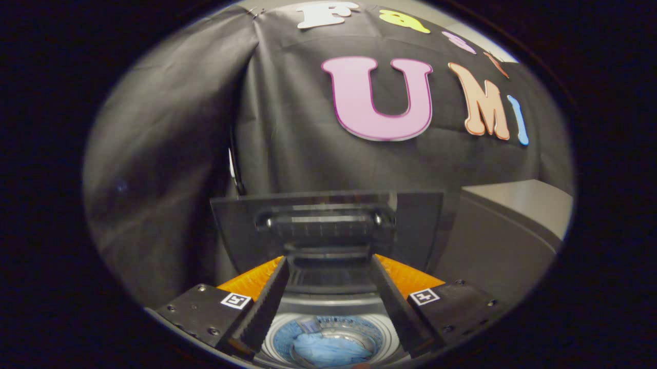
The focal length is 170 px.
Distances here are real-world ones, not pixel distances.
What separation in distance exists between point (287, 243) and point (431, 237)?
0.695ft

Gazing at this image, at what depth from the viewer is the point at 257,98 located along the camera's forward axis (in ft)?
1.101

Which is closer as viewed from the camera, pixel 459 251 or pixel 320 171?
pixel 459 251

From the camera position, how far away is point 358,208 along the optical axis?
0.202 metres

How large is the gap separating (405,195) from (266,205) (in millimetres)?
179

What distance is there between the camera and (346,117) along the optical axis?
1.270 feet

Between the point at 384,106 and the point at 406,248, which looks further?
the point at 384,106

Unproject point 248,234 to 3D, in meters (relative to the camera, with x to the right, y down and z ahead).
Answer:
(-0.126, 0.074, 0.220)

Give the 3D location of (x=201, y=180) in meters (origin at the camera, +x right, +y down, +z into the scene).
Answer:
(-0.273, -0.027, 0.272)

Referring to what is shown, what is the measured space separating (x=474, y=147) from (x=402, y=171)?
0.270m

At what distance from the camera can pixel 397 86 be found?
33.0 centimetres

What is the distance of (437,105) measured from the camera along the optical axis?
1.091ft

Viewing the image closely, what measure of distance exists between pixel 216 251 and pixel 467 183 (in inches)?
29.18

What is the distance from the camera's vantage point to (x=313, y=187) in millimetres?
469

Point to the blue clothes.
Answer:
[328,351]

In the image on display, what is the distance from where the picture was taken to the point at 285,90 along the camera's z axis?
366 millimetres

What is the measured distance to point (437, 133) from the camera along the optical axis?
1.217 ft

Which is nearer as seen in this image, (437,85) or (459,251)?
(459,251)
